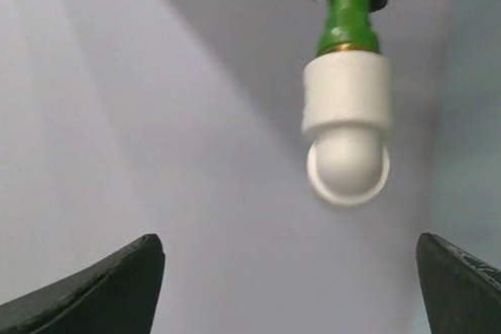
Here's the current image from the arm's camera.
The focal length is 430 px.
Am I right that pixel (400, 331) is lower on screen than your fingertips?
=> Yes.
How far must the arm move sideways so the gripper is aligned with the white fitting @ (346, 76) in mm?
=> Right: 23 mm.
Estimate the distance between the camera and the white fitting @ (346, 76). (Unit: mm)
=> 167 mm.
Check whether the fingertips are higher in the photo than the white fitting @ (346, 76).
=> No.
